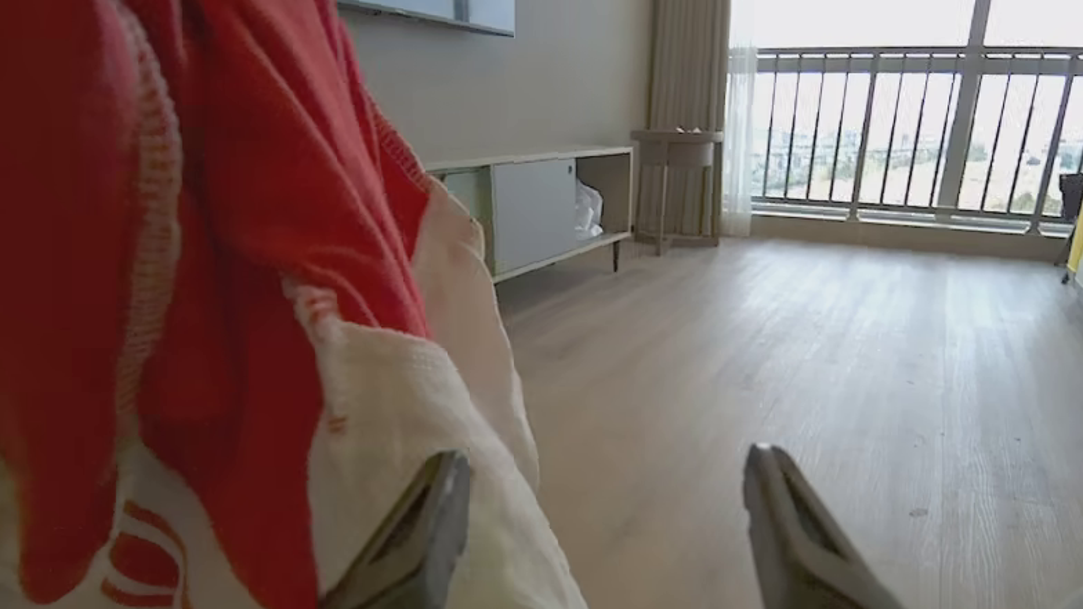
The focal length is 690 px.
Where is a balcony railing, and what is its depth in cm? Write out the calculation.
Position in the image: (882, 142)
Edges: (966, 217), (968, 53)
Apparent span = sqrt((968 - 966)^2 + (217 - 53)^2) = 164 px
Actual span: about 75.2 cm
Depth = focal length * actual span / apparent span = 690 * 75.2 / 164 = 316.4 cm
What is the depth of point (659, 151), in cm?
321.2
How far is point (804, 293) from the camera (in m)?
2.478
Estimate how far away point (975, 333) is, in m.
2.019
